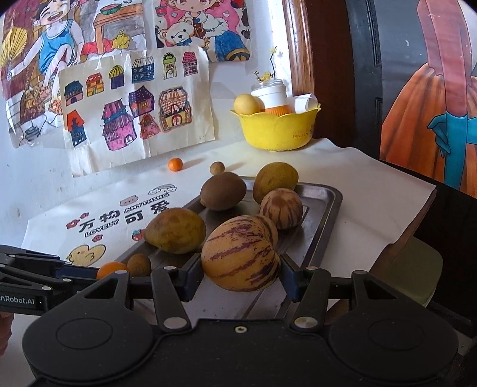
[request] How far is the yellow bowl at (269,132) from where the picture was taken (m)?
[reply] around 0.453 metres
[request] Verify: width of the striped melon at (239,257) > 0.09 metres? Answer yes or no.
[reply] no
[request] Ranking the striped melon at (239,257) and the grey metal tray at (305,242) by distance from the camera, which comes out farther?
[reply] the grey metal tray
